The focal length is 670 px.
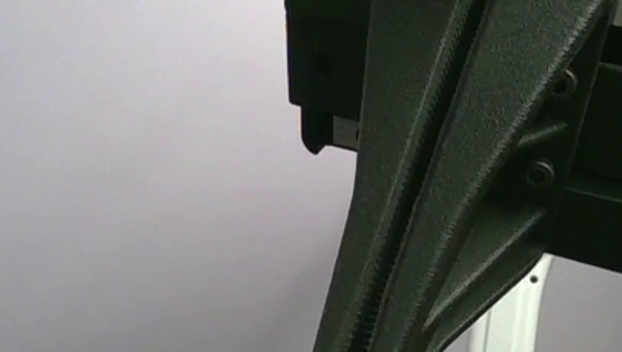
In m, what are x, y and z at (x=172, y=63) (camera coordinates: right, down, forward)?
(-0.152, -0.122, 0.752)

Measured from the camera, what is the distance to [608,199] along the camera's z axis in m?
0.155

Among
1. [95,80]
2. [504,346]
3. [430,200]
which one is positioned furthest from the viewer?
[95,80]

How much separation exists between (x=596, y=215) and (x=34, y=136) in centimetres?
73.0

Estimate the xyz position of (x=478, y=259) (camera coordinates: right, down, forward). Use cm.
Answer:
(3.4, 1.7, 13.4)

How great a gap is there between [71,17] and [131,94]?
0.104 m

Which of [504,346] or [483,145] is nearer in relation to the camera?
[483,145]

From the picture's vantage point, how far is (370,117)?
4.99 inches

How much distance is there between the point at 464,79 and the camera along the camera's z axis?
0.401 feet

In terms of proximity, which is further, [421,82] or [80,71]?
[80,71]

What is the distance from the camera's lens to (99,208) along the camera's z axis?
778mm

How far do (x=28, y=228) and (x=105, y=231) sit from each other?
3.67 inches

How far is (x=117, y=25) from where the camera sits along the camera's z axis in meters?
0.753

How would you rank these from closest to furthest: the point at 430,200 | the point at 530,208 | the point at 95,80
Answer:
the point at 430,200, the point at 530,208, the point at 95,80

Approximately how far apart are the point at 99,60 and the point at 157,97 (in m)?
0.076

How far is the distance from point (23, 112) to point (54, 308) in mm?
231

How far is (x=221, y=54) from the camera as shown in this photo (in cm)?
74.6

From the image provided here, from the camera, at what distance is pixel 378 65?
0.130 metres

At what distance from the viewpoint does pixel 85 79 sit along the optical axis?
2.502ft

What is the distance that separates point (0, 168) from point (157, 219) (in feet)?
0.631

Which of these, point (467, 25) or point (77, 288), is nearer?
point (467, 25)

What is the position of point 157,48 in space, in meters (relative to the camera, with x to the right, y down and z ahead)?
(-0.169, -0.138, 0.752)

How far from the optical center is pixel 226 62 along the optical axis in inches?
29.41
